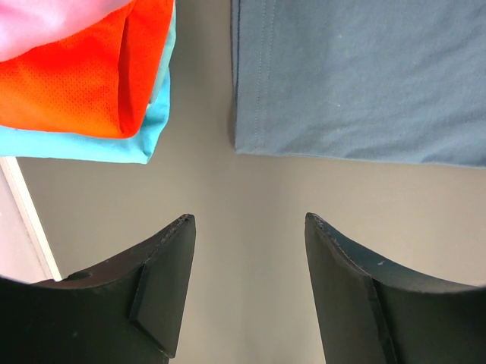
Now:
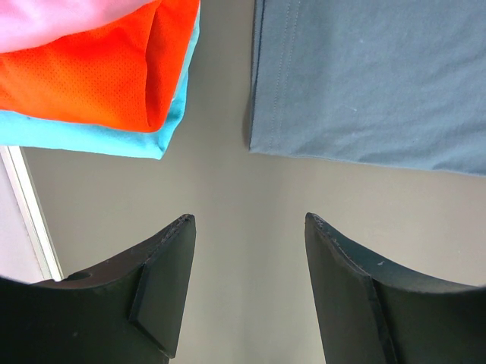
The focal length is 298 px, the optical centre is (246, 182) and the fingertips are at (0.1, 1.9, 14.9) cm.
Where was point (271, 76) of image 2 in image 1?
[252, 75]
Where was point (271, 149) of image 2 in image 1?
[256, 149]
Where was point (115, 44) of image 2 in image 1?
[85, 53]
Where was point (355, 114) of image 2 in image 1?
[338, 109]
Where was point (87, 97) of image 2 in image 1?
[60, 107]
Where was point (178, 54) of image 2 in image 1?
[153, 59]
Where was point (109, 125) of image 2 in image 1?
[85, 133]
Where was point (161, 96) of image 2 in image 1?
[135, 102]
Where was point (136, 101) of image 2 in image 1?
[107, 108]
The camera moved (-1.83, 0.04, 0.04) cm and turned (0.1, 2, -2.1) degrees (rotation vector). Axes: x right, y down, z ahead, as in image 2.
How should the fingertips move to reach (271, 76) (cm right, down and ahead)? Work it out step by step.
Same point in image 1: (252, 75)
Lens distortion: small
Without the rotation = (252, 75) rotated by (-0.1, -2, 2.1) degrees = (246, 76)
Parallax in x = 246 − 271 = -25 px
Pixels from centre = 246 − 246 = 0 px
Depth = (focal length × move right − pixels from centre × move ahead) ÷ parallax = (298 × (-1.83) − 0 × 0.04) ÷ (-25) = (-545.34 − 0) ÷ (-25) = -545.34 ÷ (-25) = 21.8 cm
Right of the camera = (x − centre x) × depth ÷ focal length = (271 − 246) × 21.8 ÷ 298 = 1.8 cm
Down from the camera = (y − centre y) × depth ÷ focal length = (76 − 182) × 21.8 ÷ 298 = -7.8 cm
From the fingertips = (right, down, depth) − fingertips = (1.8, -7.8, 21.8) − (0.1, 1.9, 14.9) = (1.7, -9.7, 6.9) cm
Between the fingers? no
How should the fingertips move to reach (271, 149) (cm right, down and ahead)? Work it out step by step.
Same point in image 1: (256, 149)
Lens distortion: small
Without the rotation = (256, 149) rotated by (-0.1, -2, 2.1) degrees = (247, 150)
Parallax in x = 247 − 271 = -24 px
Pixels from centre = 247 − 246 = 1 px
Depth = (focal length × move right − pixels from centre × move ahead) ÷ parallax = (298 × (-1.83) − 1 × 0.04) ÷ (-24) = (-545.34 − 0.04) ÷ (-24) = -545.38 ÷ (-24) = 22.7 cm
Right of the camera = (x − centre x) × depth ÷ focal length = (271 − 246) × 22.7 ÷ 298 = 1.9 cm
Down from the camera = (y − centre y) × depth ÷ focal length = (149 − 182) × 22.7 ÷ 298 = -2.5 cm
From the fingertips = (right, down, depth) − fingertips = (1.9, -2.5, 22.7) − (0.1, 1.9, 14.9) = (1.8, -4.4, 7.8) cm
Between the fingers? no
